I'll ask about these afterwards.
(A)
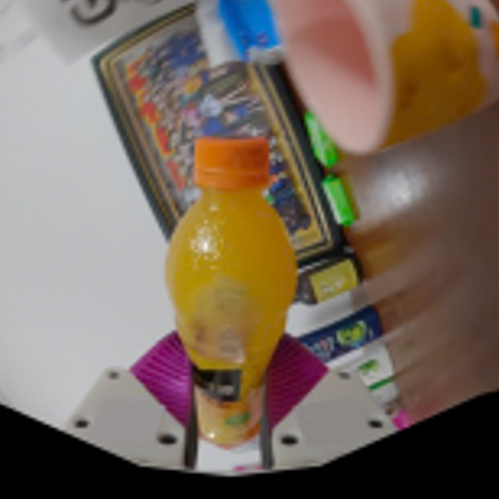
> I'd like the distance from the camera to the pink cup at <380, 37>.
2.3in.
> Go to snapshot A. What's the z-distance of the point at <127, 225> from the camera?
25.3in.
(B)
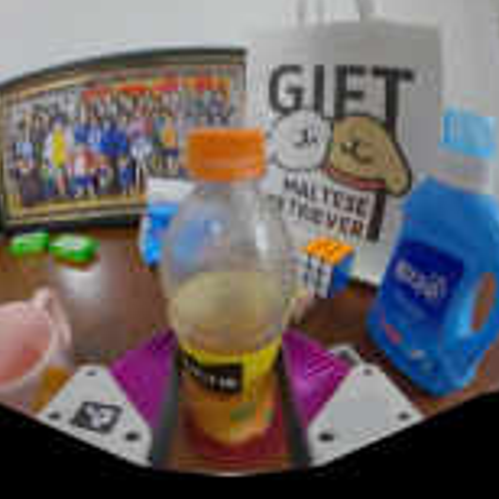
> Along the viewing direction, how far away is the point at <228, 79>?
19.8in.
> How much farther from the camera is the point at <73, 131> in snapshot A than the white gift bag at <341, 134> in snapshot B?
9.1in.
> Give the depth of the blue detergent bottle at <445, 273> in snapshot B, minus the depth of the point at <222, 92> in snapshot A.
-11.7in.
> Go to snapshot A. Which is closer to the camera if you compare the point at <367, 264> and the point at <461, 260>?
The point at <461, 260>.
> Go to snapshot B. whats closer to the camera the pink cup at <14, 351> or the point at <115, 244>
The pink cup at <14, 351>.
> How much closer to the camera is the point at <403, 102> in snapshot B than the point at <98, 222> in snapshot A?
15.2in.
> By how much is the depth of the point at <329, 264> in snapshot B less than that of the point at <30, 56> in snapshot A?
5.2in.
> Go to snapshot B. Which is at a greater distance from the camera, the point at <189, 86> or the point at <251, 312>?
The point at <189, 86>.
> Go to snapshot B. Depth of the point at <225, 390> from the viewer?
4.9in.
